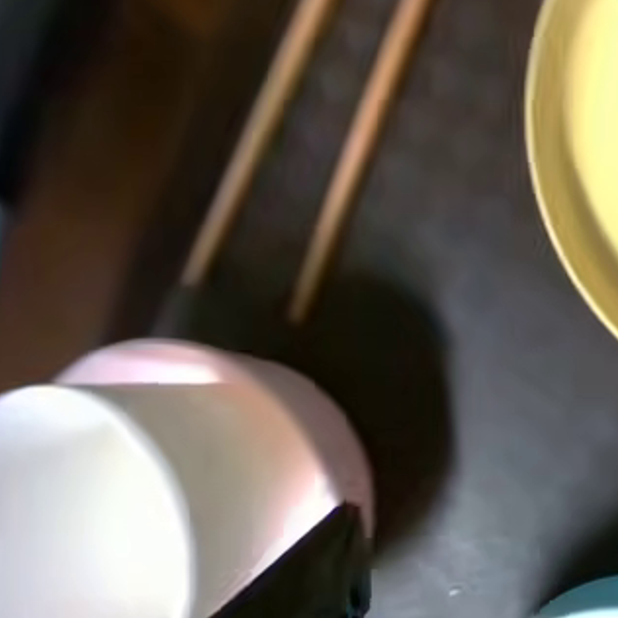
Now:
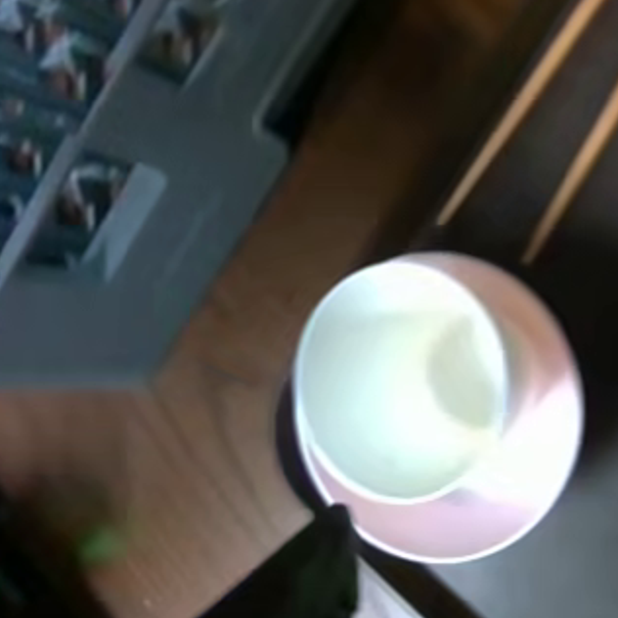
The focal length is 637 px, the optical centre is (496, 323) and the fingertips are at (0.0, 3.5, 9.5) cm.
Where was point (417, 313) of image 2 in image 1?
[98, 444]
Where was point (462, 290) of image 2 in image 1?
[128, 423]
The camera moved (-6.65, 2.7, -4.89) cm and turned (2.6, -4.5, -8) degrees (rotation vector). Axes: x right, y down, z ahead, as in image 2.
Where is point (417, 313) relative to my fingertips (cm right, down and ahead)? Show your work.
Same point in image 1: (98, 444)
Lens distortion: small
With the camera's turn undone = (98, 444) rotated by (-2.6, 4.5, 8) degrees = (148, 417)
Parallax in x = 148 - 417 = -269 px
Pixels from centre = 148 - 496 = -348 px
Depth = (focal length × move right - pixels from centre × move ahead) / parallax = (637 × (-6.65) - (-348) × (-4.89)) / (-269) = (-4236.05 - 1701.72) / (-269) = -5937.77 / (-269) = 22.1 cm
Right of the camera = (x - centre x) × depth / focal length = (417 - 496) × 22.1 / 637 = -2.7 cm
Down from the camera = (y - centre y) × depth / focal length = (313 - 323) × 22.1 / 637 = -0.3 cm
Offset = (right, down, depth) - fingertips = (-2.7, -0.3, 22.1) - (0.0, 3.5, 9.5) = (-2.7, -3.8, 12.6) cm
Would the fingertips close on that exact spot? no
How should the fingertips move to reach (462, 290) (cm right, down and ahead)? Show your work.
Same point in image 1: (128, 423)
Lens distortion: small
With the camera's turn undone = (128, 423) rotated by (-2.6, 4.5, 8) degrees = (178, 401)
Parallax in x = 178 - 462 = -284 px
Pixels from centre = 178 - 496 = -318 px
Depth = (focal length × move right - pixels from centre × move ahead) / parallax = (637 × (-6.65) - (-318) × (-4.89)) / (-284) = (-4236.05 - 1555.02) / (-284) = -5791.07 / (-284) = 20.4 cm
Right of the camera = (x - centre x) × depth / focal length = (462 - 496) × 20.4 / 637 = -1.1 cm
Down from the camera = (y - centre y) × depth / focal length = (290 - 323) × 20.4 / 637 = -1.1 cm
Offset = (right, down, depth) - fingertips = (-1.1, -1.1, 20.4) - (0.0, 3.5, 9.5) = (-1.1, -4.6, 10.9) cm
Would the fingertips close on that exact spot? no
